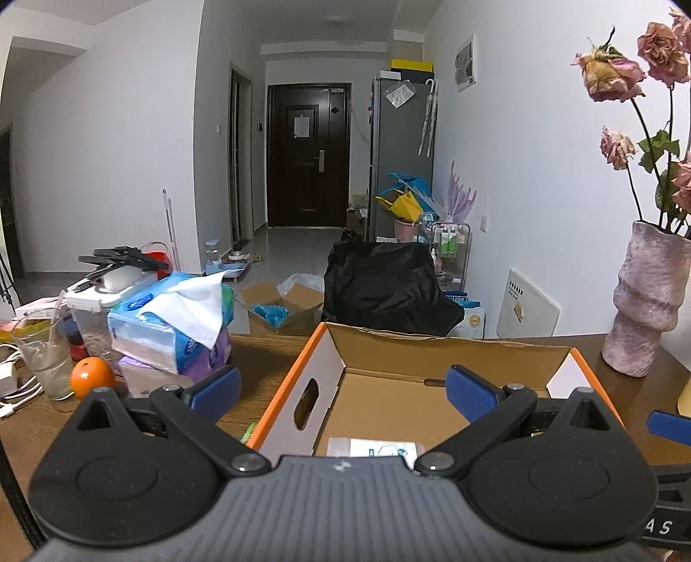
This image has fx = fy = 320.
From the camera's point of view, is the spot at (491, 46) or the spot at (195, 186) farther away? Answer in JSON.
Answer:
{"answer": "spot at (195, 186)"}
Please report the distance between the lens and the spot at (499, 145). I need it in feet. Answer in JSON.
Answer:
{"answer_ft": 4.6}
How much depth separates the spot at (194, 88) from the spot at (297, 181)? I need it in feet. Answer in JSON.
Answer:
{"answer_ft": 7.8}
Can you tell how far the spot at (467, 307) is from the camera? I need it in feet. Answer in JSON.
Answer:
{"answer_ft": 5.4}
